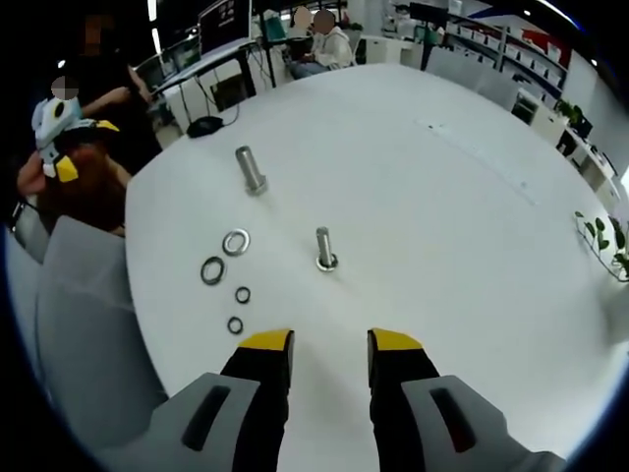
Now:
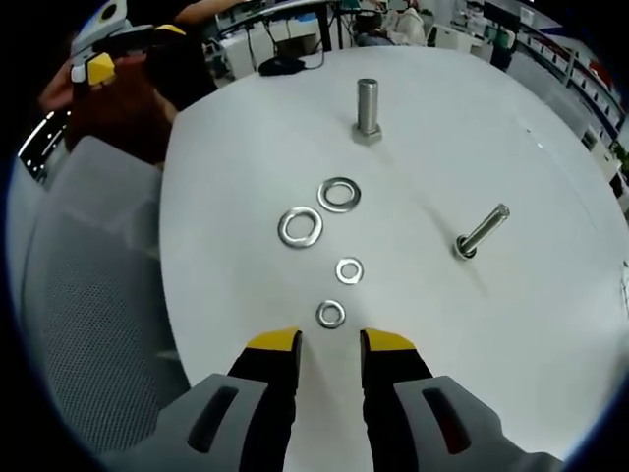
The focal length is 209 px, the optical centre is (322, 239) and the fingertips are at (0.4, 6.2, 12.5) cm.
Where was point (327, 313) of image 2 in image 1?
[233, 325]
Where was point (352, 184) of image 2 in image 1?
[244, 233]
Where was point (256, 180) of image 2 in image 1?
[185, 239]
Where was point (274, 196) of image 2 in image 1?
[193, 247]
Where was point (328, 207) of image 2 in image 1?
[230, 253]
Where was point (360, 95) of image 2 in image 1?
[240, 161]
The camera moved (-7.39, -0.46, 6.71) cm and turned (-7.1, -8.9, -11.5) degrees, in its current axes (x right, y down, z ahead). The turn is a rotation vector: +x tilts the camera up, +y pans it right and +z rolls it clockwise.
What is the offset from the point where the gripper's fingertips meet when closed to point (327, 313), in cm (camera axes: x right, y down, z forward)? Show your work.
In image 1: (233, 325)
Lens distortion: too large to triangulate
Depth by eye ≈ 13.3 cm
Right of the camera ≈ 0.4 cm
Down from the camera ≈ 4.9 cm
Offset = (right, down, depth) - fingertips = (0.4, 4.9, 13.3) - (0.4, 6.2, 12.5) = (0.0, -1.3, 0.8) cm
Between the fingers? maybe
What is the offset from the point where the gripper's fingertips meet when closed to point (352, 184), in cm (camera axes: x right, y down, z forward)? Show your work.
In image 1: (244, 233)
Lens distortion: too large to triangulate
Depth by eye ≈ 17.4 cm
Right of the camera ≈ 2.6 cm
Down from the camera ≈ -4.7 cm
Offset = (right, down, depth) - fingertips = (2.6, -4.7, 17.4) - (0.4, 6.2, 12.5) = (2.2, -10.9, 4.9) cm
Between the fingers? no
